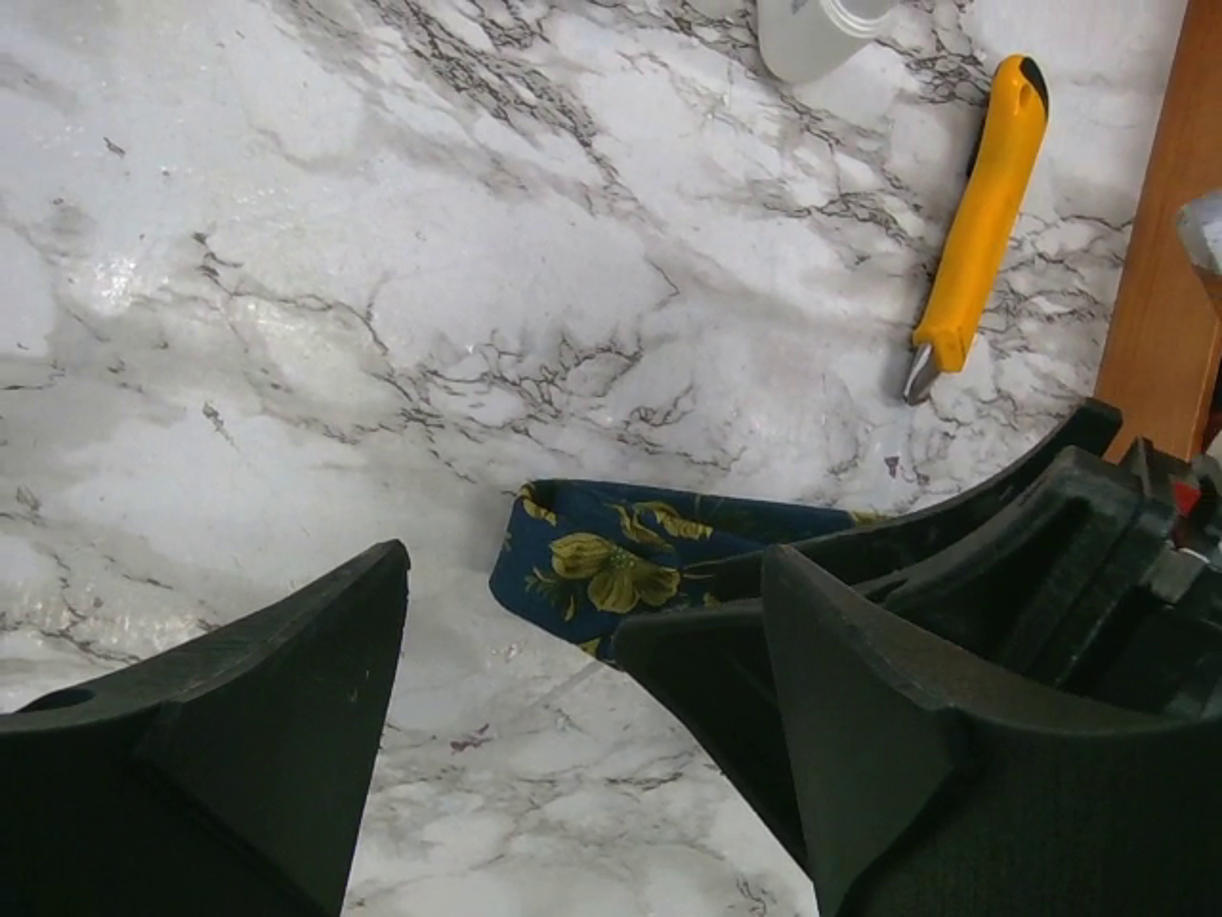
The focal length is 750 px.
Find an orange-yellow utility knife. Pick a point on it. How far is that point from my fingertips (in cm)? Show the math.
Where the fingertips would meet: pixel (583, 562), depth ≈ 14.9 cm
Orange-yellow utility knife: pixel (1016, 119), depth ≈ 29.6 cm
Ahead = object depth − fingertip depth = 29.6 − 14.9 = 14.7 cm
Right of the fingertips ≈ 16.6 cm
Down from the fingertips ≈ -15.8 cm
Total distance = √(ahead² + right² + down²) = √(14.7² + 16.6² + (-15.8)²) = 27.2 cm
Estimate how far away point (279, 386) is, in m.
0.236
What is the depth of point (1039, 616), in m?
0.122
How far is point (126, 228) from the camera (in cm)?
22.1
